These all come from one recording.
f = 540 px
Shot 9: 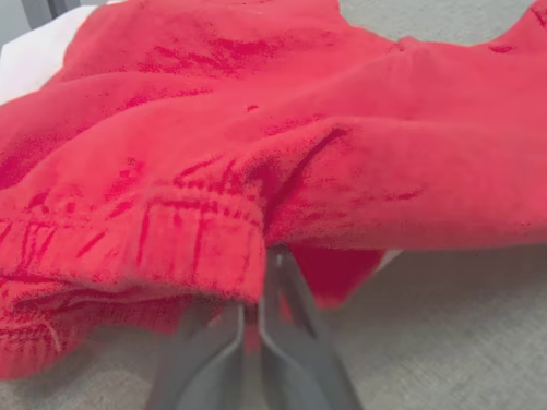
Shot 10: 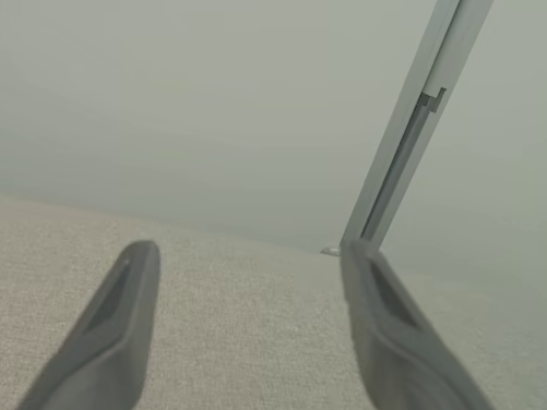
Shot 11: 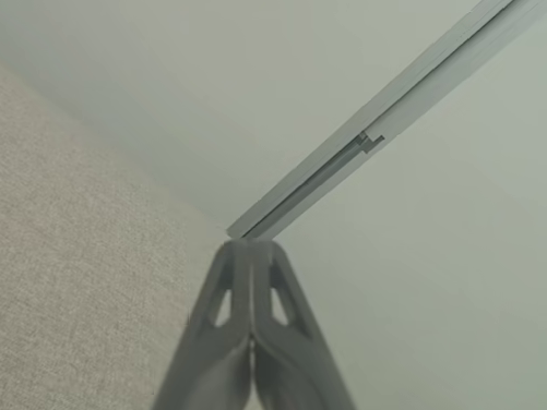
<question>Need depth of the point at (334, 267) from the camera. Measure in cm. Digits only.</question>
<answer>86</answer>
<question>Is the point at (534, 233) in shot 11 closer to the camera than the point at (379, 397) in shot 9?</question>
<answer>No.</answer>
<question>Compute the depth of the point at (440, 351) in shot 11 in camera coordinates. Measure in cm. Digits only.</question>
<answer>98</answer>
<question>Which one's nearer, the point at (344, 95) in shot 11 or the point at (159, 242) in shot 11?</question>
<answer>point at (159, 242) in shot 11</answer>
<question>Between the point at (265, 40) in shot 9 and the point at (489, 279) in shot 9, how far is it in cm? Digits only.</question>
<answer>14</answer>
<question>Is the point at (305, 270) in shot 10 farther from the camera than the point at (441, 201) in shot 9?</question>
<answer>Yes.</answer>
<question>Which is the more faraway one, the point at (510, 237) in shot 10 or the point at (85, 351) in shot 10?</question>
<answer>point at (510, 237) in shot 10</answer>
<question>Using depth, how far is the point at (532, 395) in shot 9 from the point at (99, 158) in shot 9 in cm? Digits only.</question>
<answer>14</answer>
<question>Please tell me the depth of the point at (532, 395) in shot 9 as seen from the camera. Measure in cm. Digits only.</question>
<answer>16</answer>
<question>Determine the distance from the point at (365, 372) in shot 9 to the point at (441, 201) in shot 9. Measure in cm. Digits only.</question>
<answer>6</answer>
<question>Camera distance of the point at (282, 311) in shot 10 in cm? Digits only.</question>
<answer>36</answer>
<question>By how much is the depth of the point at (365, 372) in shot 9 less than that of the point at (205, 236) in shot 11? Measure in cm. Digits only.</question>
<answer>27</answer>
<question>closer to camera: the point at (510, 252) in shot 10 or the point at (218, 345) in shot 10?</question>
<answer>point at (218, 345) in shot 10</answer>
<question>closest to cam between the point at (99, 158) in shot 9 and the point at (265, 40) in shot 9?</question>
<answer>point at (99, 158) in shot 9</answer>
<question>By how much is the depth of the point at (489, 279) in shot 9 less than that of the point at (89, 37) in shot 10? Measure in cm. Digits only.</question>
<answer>41</answer>
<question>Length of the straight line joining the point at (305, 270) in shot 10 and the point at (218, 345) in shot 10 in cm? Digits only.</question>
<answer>14</answer>
